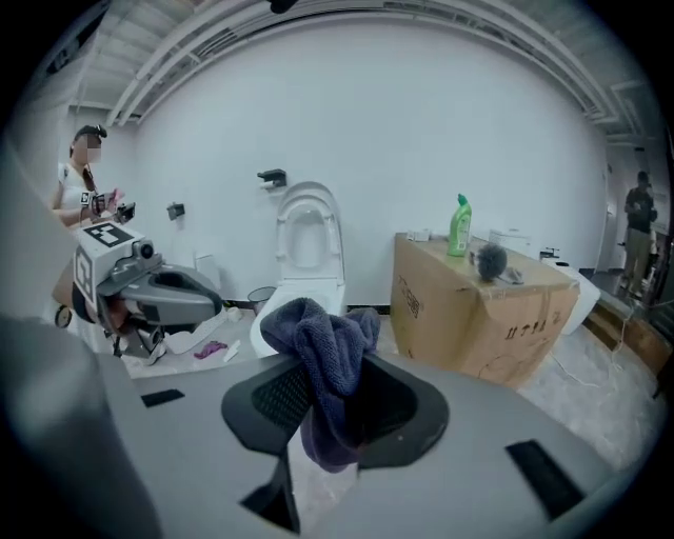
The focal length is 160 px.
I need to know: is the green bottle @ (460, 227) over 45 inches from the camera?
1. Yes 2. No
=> 2
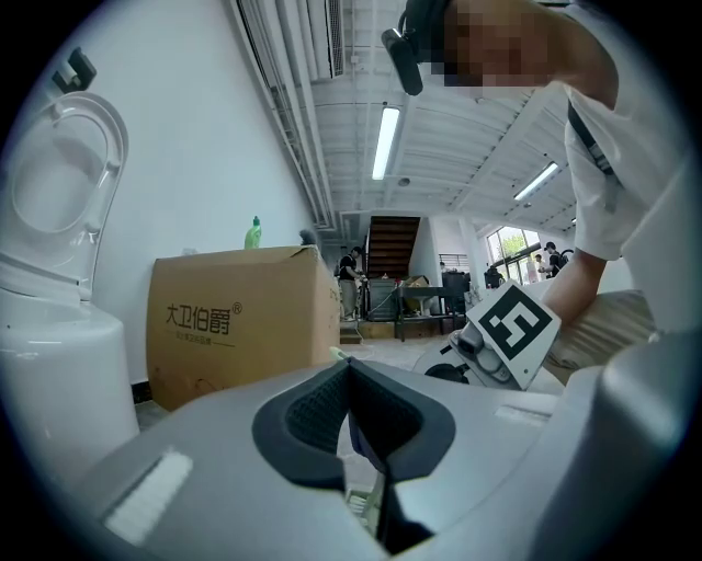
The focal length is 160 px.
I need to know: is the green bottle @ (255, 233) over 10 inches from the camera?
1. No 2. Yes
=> 2
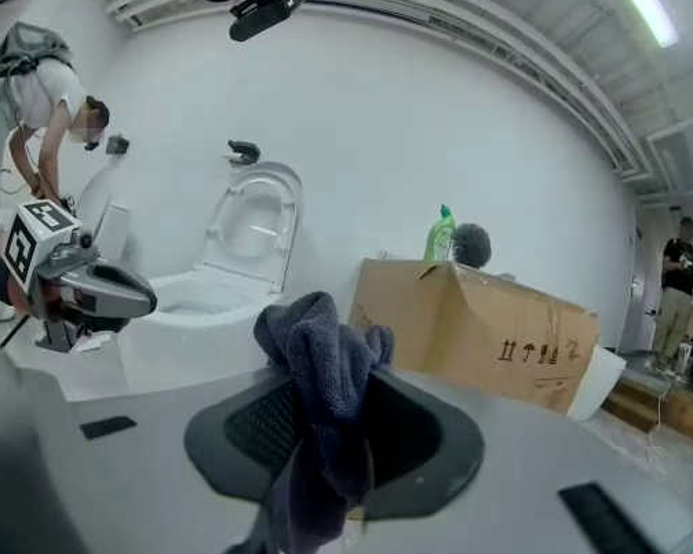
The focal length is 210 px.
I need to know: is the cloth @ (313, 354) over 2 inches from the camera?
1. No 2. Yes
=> 2
